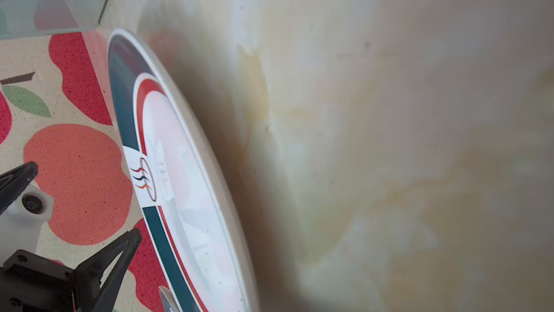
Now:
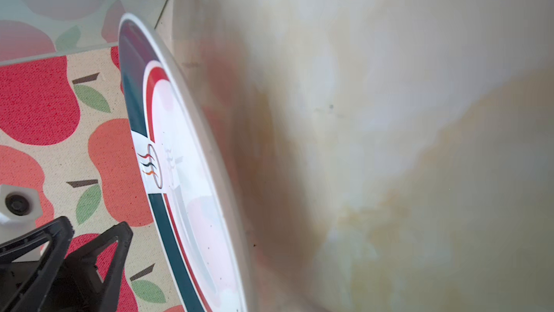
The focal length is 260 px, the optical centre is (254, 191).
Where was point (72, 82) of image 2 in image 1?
[0, 82]
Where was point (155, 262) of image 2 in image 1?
hidden
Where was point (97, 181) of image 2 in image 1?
hidden
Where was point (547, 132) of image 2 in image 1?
out of view
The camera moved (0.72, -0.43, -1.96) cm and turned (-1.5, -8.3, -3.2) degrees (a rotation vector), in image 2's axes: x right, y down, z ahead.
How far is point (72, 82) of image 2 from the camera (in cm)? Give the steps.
Same point in image 1: (0, 82)
Lens distortion: small, but non-square pixels can throw off triangulation
Depth ≈ 45.6 cm
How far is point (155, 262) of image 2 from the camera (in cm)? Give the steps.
Same point in image 1: hidden, so can't triangulate
Depth ≈ 47.9 cm
